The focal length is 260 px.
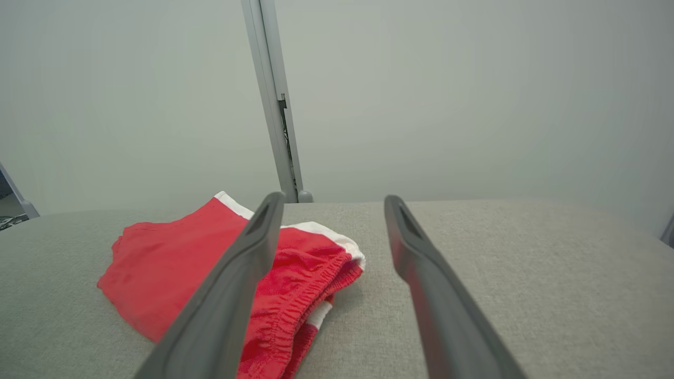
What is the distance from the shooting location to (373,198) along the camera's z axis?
0.689 metres

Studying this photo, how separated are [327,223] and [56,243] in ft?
1.334

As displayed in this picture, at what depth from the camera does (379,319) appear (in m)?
0.206

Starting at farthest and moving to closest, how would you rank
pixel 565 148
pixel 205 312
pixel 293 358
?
pixel 565 148 → pixel 293 358 → pixel 205 312

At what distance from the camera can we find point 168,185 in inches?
29.29

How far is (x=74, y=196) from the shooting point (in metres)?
0.810

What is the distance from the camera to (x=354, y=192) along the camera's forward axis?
0.687 meters

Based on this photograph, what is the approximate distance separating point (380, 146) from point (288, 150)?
23.8 cm

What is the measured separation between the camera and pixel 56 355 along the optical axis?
0.197 metres

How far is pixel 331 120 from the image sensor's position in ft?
1.982

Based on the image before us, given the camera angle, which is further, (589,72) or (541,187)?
(541,187)

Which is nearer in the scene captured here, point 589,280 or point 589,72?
point 589,280

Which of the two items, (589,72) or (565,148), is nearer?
(589,72)

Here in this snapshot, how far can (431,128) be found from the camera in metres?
0.581

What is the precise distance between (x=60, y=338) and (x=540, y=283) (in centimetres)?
43.5

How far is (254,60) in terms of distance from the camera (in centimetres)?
56.4

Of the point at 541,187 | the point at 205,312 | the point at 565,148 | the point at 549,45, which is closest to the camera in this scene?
the point at 205,312

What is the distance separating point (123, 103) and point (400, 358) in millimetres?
818

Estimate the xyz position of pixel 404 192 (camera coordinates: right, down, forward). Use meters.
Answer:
(0.183, 0.017, 0.666)

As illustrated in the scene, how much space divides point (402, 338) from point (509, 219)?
8.95 inches

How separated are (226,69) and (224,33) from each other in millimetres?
72

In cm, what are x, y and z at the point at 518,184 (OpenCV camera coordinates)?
(45.1, -0.5, 61.4)

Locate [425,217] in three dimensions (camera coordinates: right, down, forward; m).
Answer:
(0.122, 0.041, 0.340)
